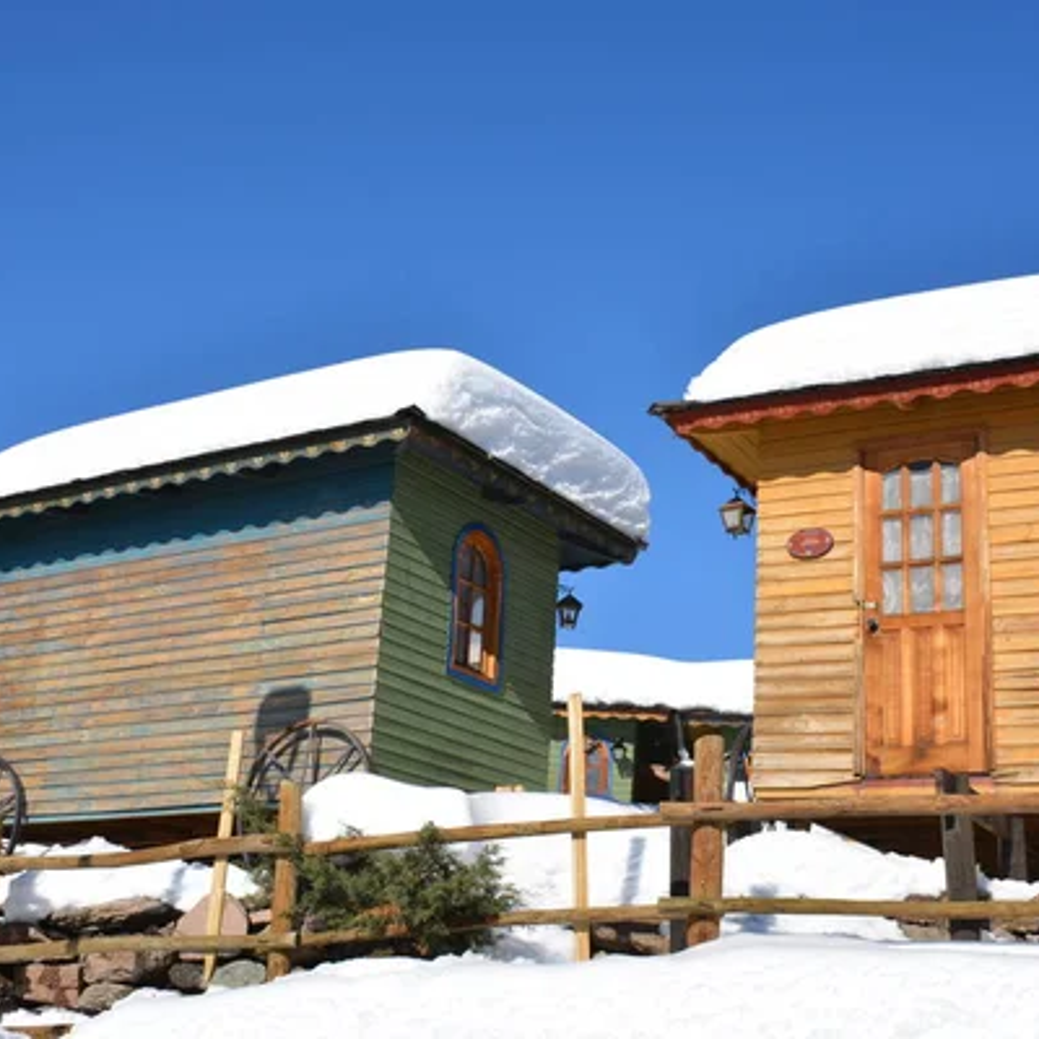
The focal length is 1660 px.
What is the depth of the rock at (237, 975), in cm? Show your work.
Endpoints: (210, 978), (266, 970)
True span: about 34.7 cm
Span in the image = sqrt((266 - 210)^2 + (978 - 970)^2) = 57 px
Depth = focal length * true span / span in the image = 1660 * 34.7 / 57 = 1010.6 cm
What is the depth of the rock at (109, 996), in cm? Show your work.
Endpoints: (75, 1008), (135, 988)
True span: about 41.3 cm
Span in the image = sqrt((135 - 75)^2 + (1008 - 988)^2) = 63 px
Depth = focal length * true span / span in the image = 1660 * 41.3 / 63 = 1088.2 cm
